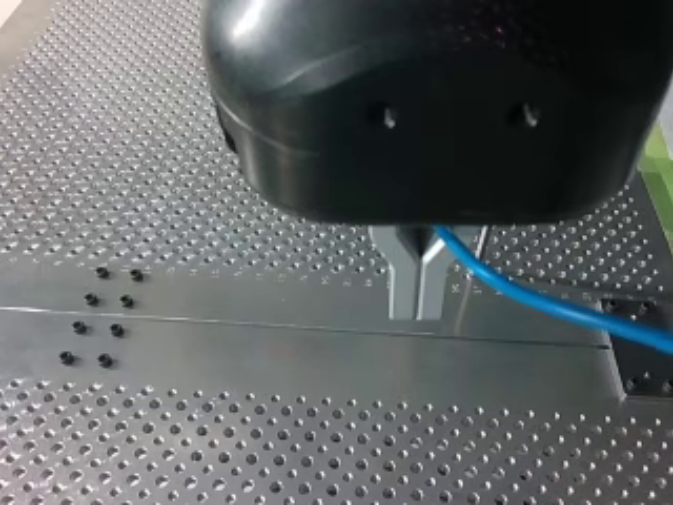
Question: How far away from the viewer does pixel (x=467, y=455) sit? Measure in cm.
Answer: 46.7 centimeters, roughly.

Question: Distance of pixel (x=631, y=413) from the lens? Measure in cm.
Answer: 49.2 centimeters, roughly.

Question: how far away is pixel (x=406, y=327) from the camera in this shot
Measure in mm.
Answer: Around 547 millimeters.

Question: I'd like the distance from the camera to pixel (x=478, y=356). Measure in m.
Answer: I'd say 0.527 meters.

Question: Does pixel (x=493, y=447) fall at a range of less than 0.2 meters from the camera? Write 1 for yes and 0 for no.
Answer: 0

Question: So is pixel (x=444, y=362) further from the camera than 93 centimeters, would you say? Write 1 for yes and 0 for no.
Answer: 0

